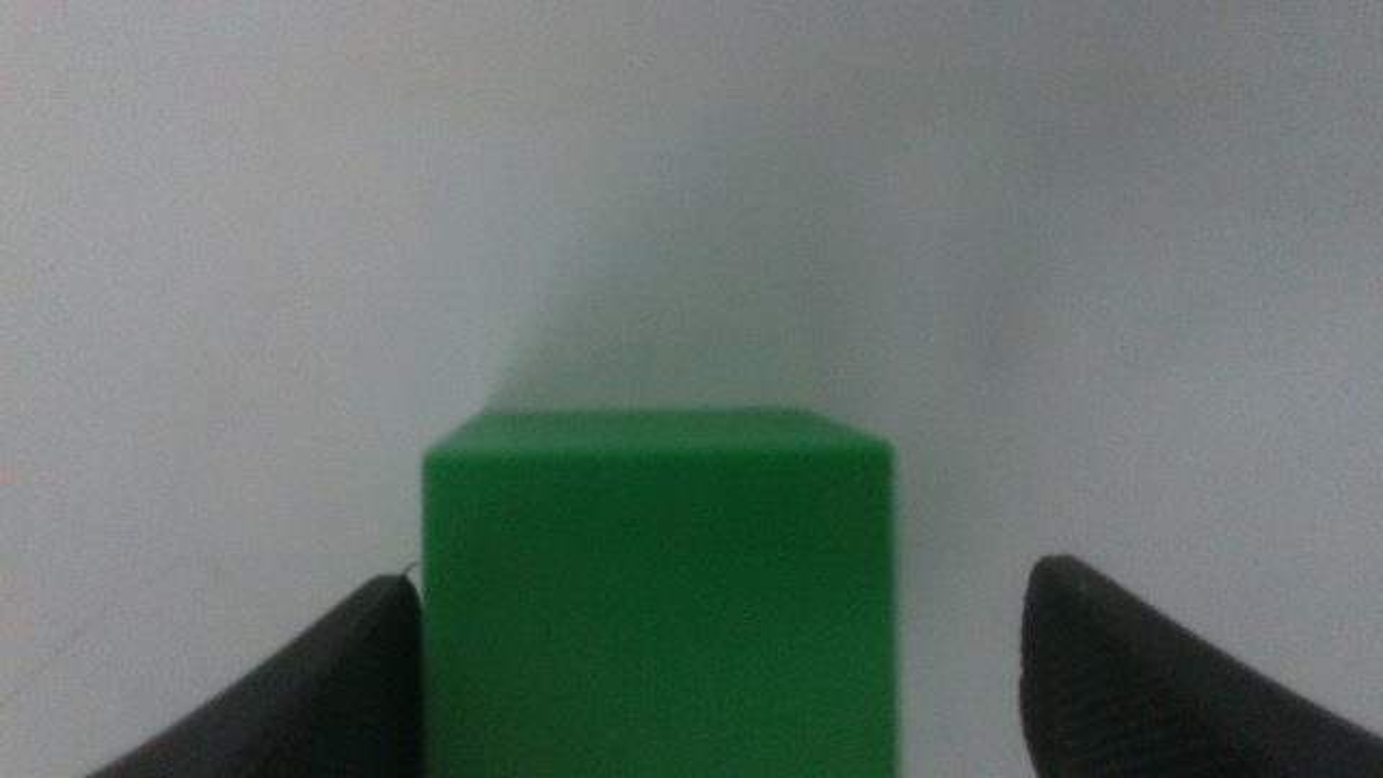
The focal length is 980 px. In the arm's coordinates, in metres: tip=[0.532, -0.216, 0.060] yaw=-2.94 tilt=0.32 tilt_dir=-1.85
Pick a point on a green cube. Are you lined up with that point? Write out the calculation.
Green cube: at (658, 588)
Spot straight below the gripper: (723, 644)
Gap right in the image ≈ -0.009 m
Gap up in the image ≈ 0.009 m
Image right, in the arm's axes = (cos(yaw), sin(yaw)) = (cos(-2.94), sin(-2.94)) = (-0.980, -0.200)
Image up, in the arm's axes = (-sin(yaw), cos(yaw)) = (0.200, -0.980)
Move = gap right × image right + gap up × image up = -0.009 × (-0.980, -0.200) + 0.009 × (0.200, -0.980) = (0.011, -0.007) m
Goal = tip + move = (0.532, -0.216) + (0.011, -0.007) = (0.543, -0.223) m
Distance to move = √(0.011² + (-0.007)²) = 0.013 m
Lined up (within 0.02 m)? 0.013 < 0.02, so yes
